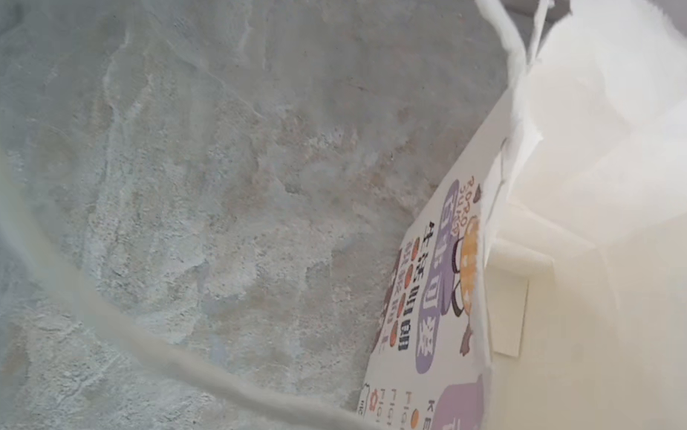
Along the camera's viewing axis, pixel 472,290 is 14.1 cm out.
The range from the camera to pixel 327,124 is 41.6 cm.
The depth of pixel 70,76 is 40.4 cm.
Between pixel 160,233 and pixel 639,62, the one closer to the camera is pixel 639,62.
The scene depth at pixel 200,1 is 43.3 cm.
